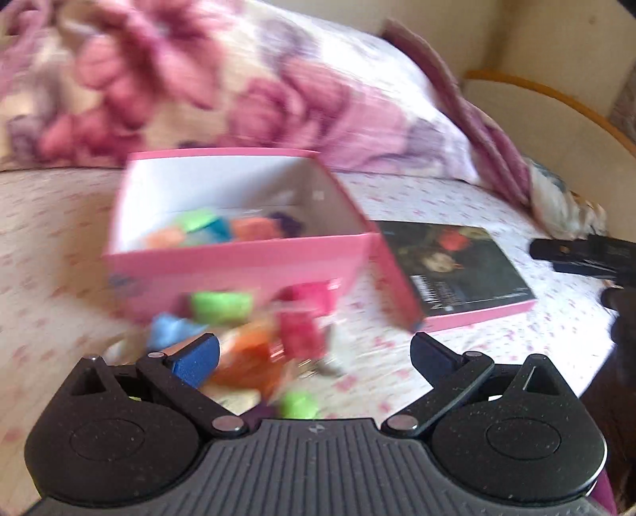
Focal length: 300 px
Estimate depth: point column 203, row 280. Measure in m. about 0.276 meters
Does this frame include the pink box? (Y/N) Y
